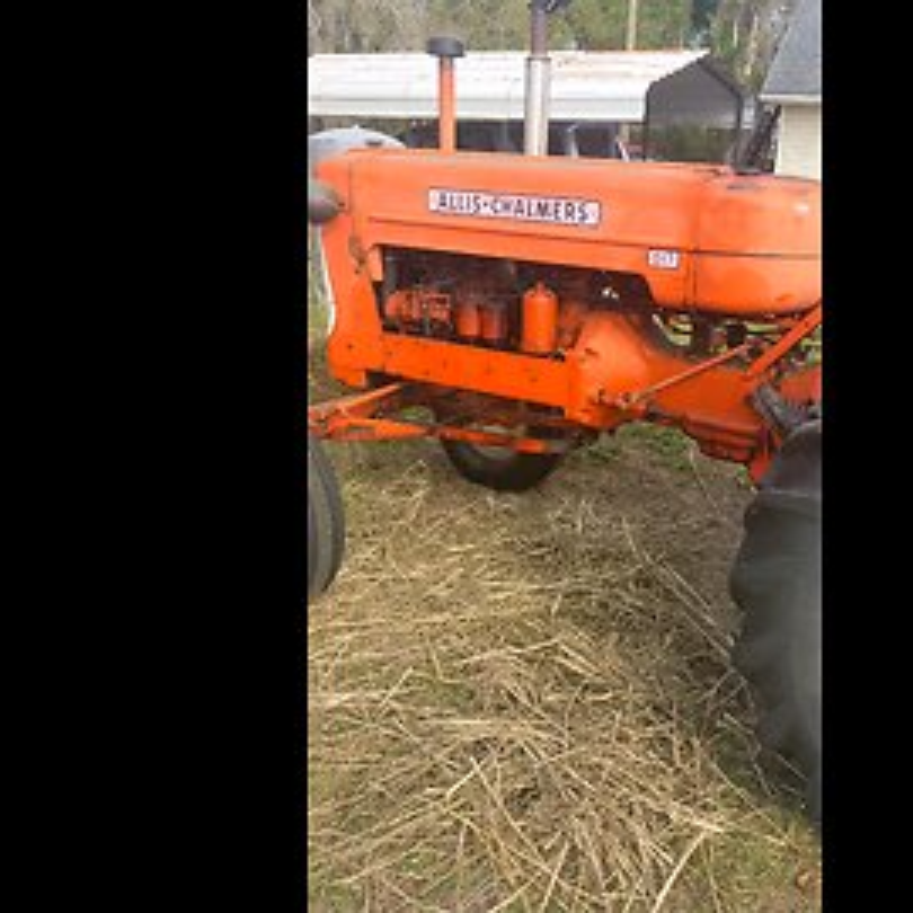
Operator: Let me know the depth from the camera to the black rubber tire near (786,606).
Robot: ~12.4 ft.
